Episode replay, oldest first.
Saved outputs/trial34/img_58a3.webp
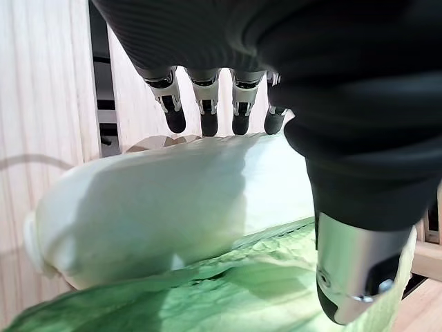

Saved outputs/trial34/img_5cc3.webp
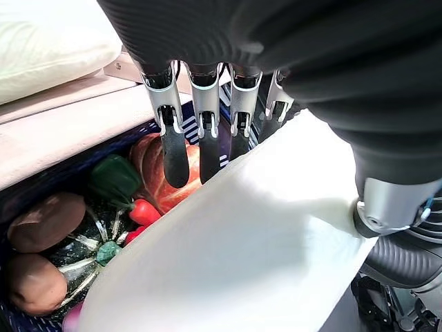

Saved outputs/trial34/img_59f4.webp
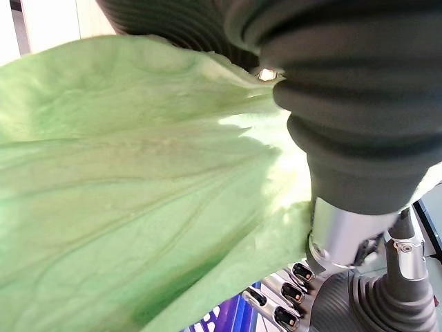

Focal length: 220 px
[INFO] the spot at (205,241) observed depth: 9.5cm.
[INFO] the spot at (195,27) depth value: 7.9cm.
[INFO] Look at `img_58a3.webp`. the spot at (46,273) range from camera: 10.8cm.
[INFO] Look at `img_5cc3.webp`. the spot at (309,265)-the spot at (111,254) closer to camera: The spot at (309,265).
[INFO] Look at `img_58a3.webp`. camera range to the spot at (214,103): 14.8cm.
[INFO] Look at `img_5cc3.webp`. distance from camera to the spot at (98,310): 8.7cm.
